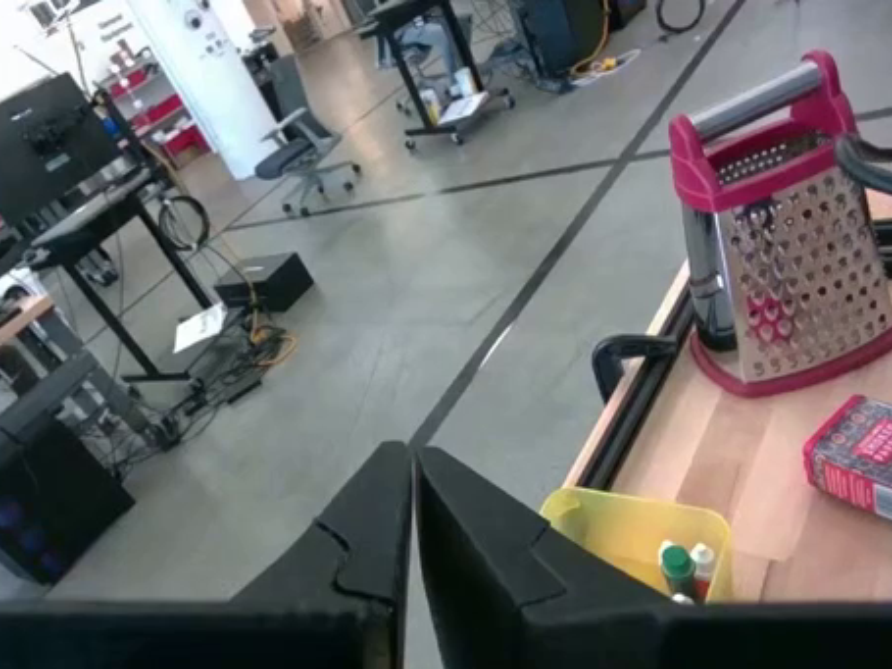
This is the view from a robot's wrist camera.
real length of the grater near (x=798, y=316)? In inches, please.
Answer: 9.6in.
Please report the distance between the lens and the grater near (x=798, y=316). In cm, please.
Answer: 50.7cm.
